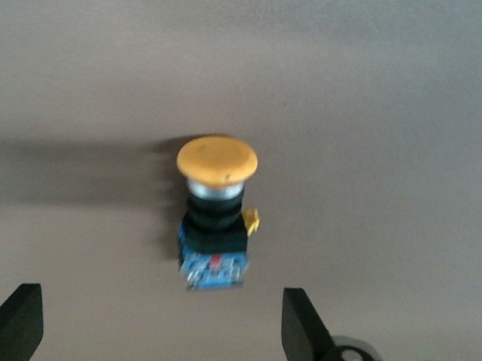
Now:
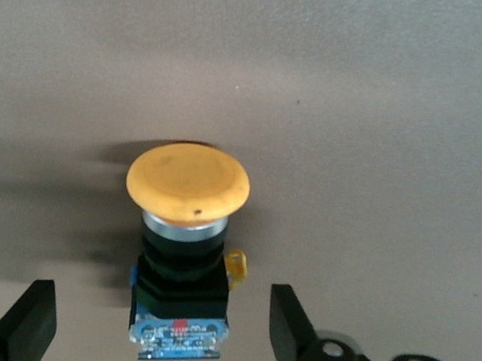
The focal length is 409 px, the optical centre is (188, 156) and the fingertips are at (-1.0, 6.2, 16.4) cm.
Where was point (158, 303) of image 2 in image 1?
[200, 246]
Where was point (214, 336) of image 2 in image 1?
[238, 268]
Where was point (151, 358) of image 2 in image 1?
[194, 290]
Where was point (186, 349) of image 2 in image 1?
[219, 281]
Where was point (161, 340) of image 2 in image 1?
[203, 273]
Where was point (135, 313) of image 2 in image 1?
[183, 254]
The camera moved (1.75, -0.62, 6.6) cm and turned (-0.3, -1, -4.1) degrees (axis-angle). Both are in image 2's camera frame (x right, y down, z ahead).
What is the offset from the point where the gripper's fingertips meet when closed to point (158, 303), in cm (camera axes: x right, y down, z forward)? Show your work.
In image 1: (200, 246)
Lens distortion: small
Without the rotation = (200, 246) rotated by (0.3, 1, 4.1) degrees = (201, 245)
Disparity in y = 245 - 303 = -58 px
Pixels from centre = 245 - 156 = 89 px
Depth = (focal length * move down - pixels from centre * move ahead) / disparity = (409 * (-0.62) - 89 * 6.6) / (-58) = (-253.58 - 587.4) / (-58) = -840.98 / (-58) = 14.5 cm
Right of the camera = (x - centre x) * depth / focal length = (158 - 188) * 14.5 / 409 = -1.1 cm
Down from the camera = (y - centre y) * depth / focal length = (303 - 156) * 14.5 / 409 = 5.2 cm
Offset = (right, down, depth) - fingertips = (-1.1, 5.2, 14.5) - (-1.0, 6.2, 16.4) = (-0.1, -1.0, -1.9) cm
Between the fingers? maybe
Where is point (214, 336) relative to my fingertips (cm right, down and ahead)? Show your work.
In image 1: (238, 268)
Lens distortion: small
Without the rotation = (238, 268) rotated by (0.3, 1, 4.1) degrees = (237, 269)
Disparity in y = 269 - 336 = -67 px
Pixels from centre = 269 - 156 = 113 px
Depth = (focal length * move down - pixels from centre * move ahead) / disparity = (409 * (-0.62) - 113 * 6.6) / (-67) = (-253.58 - 745.8) / (-67) = -999.38 / (-67) = 14.9 cm
Right of the camera = (x - centre x) * depth / focal length = (214 - 188) * 14.9 / 409 = 0.9 cm
Down from the camera = (y - centre y) * depth / focal length = (336 - 156) * 14.9 / 409 = 6.6 cm
Offset = (right, down, depth) - fingertips = (0.9, 6.6, 14.9) - (-1.0, 6.2, 16.4) = (1.9, 0.4, -1.5) cm
Between the fingers? yes
